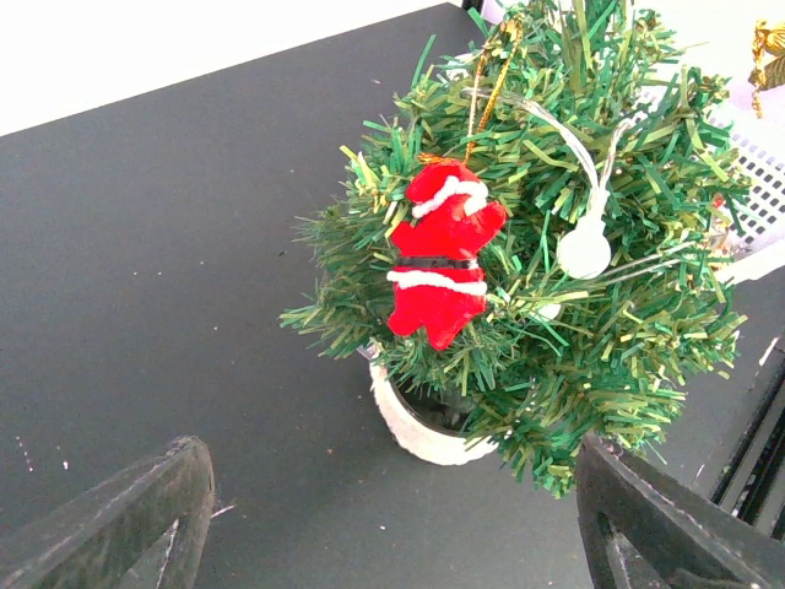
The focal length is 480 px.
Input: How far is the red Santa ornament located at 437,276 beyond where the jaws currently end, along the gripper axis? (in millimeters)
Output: ~63 millimeters
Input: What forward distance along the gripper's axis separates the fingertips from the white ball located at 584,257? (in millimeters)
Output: ~61 millimeters
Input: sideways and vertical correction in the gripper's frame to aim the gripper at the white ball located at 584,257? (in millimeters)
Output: 54 millimeters right, 21 millimeters up
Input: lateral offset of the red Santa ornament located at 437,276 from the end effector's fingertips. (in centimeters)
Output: 1.2 centimeters right
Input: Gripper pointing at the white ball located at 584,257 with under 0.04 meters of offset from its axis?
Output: no
